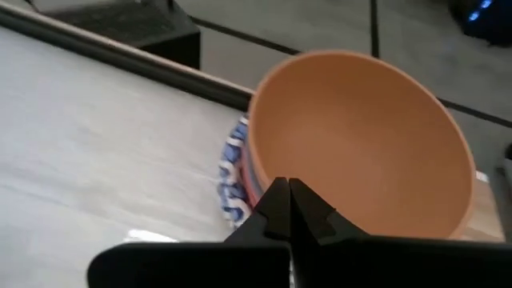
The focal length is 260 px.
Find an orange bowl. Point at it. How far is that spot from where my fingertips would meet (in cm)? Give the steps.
Where the fingertips would meet: pixel (285, 191), depth ≈ 10.9 cm
Orange bowl: pixel (360, 136), depth ≈ 22.8 cm
Forward = object depth - fingertip depth = 22.8 - 10.9 = 11.9 cm
Right of the fingertips ≈ 7.7 cm
Down from the fingertips ≈ -2.8 cm
Total distance = √(forward² + right² + down²) = √(11.9² + 7.7² + (-2.8)²) = 14.4 cm
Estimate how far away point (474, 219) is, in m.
0.314
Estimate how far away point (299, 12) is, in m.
2.208
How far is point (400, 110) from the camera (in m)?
0.206
